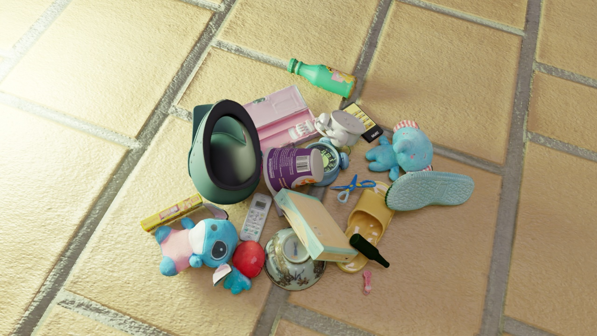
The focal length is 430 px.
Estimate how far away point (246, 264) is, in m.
0.986
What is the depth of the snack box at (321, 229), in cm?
101.3
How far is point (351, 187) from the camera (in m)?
1.121
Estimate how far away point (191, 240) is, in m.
0.961
